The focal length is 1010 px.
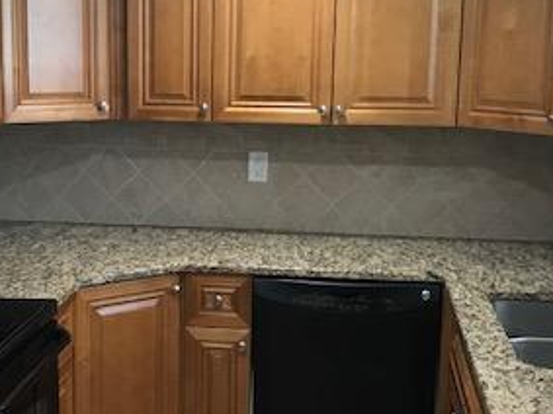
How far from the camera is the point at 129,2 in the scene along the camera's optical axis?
3.54 meters

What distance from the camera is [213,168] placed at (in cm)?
396

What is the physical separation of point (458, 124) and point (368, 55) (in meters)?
0.40

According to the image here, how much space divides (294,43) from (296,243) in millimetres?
741

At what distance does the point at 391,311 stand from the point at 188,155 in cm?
110

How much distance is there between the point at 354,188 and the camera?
12.9 feet

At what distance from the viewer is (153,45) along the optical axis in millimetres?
3573

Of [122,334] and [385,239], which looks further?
[385,239]

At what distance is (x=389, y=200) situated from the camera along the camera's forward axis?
12.9 ft

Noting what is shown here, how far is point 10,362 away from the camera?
2320 mm

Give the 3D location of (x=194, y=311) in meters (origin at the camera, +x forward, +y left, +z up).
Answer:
(3.43, 0.28, -0.36)

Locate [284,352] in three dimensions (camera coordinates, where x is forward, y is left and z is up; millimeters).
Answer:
(3406, -25, -493)

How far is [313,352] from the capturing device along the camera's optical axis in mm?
3386

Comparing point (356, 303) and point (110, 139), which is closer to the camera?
point (356, 303)

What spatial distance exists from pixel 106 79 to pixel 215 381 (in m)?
1.14

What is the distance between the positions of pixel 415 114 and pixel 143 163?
1093 millimetres

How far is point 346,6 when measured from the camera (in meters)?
3.52

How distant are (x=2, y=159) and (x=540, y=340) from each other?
2213 mm

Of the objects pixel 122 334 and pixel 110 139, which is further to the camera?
pixel 110 139

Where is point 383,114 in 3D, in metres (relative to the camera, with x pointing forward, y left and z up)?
(3.59, -0.37, 0.33)

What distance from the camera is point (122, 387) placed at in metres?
3.30
